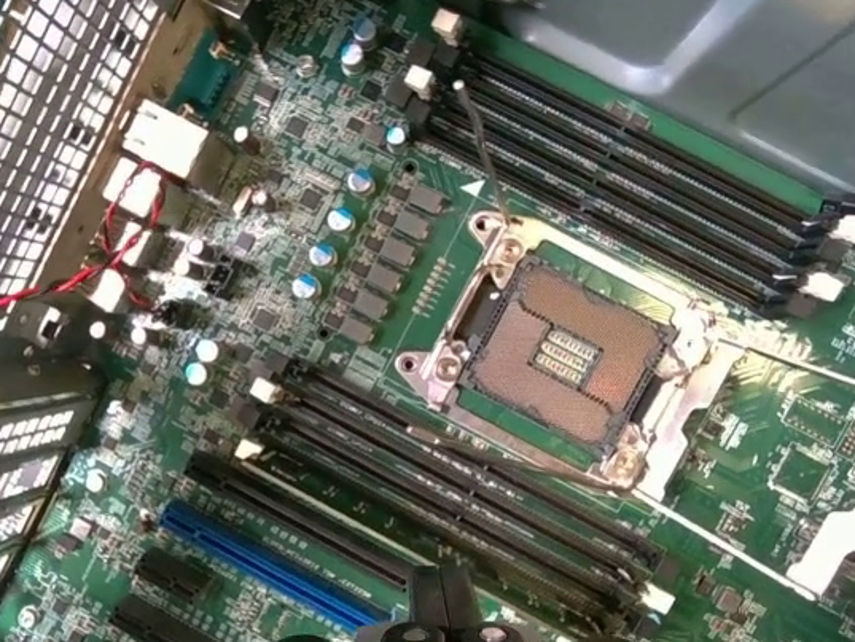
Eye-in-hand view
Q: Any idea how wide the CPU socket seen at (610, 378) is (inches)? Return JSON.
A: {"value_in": 3.4}
